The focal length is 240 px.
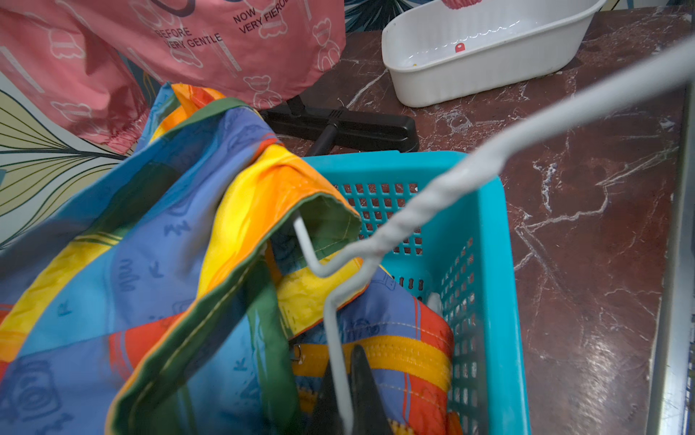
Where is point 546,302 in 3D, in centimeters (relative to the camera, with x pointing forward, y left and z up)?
(19.2, -15.7, -6.4)

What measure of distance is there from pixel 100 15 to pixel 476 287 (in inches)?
15.50

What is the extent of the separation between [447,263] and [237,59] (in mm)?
297

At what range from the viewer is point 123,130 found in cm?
35.5

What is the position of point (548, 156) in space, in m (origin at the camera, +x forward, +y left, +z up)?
(0.256, -0.212, 0.060)

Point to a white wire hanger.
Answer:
(335, 331)

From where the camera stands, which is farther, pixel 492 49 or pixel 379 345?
pixel 492 49

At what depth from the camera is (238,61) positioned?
0.277 meters

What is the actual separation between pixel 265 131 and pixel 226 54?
0.216 m

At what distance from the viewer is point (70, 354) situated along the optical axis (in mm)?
89

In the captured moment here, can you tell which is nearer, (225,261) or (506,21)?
(225,261)

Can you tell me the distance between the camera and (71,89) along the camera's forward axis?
0.283 meters

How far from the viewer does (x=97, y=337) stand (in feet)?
0.301

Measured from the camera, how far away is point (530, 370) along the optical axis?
17.4 cm

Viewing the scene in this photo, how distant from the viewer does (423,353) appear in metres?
0.131

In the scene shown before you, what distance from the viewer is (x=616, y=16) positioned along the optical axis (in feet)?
1.083

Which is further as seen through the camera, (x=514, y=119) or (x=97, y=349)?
(x=514, y=119)

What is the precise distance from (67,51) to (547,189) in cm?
53.1
